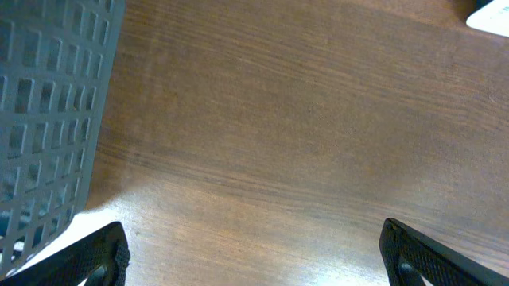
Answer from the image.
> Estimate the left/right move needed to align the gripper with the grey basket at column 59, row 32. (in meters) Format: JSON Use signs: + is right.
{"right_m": -0.170}
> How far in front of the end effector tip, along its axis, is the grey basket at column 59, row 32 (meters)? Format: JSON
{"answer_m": 0.169}
